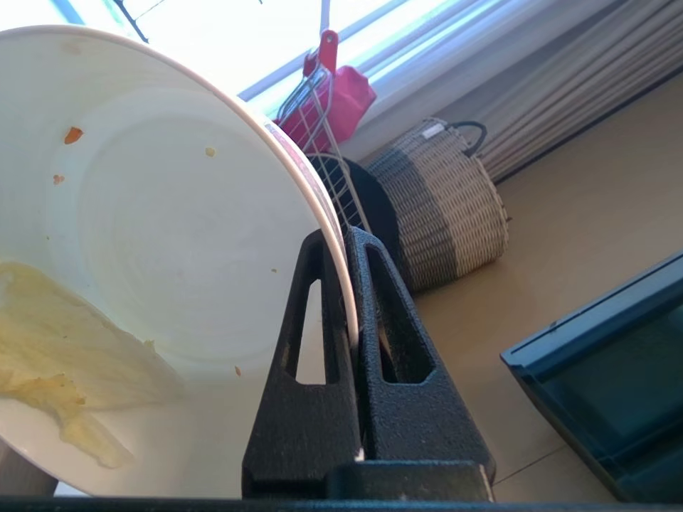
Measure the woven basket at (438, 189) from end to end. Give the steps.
Real size ≈ 39.6 cm
Edge pixels: (418, 125), (466, 273)
Size in pixels = sqrt((466 - 418)^2 + (273 - 125)^2) = 156 px
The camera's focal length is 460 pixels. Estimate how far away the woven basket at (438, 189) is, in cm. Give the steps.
Distance = focal length * real size / size in pixels = 460 * 39.6 / 156 = 116.8 cm
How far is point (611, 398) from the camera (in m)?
0.699
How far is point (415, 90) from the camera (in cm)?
135.3
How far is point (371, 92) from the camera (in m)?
1.071
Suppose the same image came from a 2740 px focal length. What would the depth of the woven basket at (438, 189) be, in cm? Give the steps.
Distance = focal length * real size / size in pixels = 2740 * 39.6 / 156 = 695.5 cm
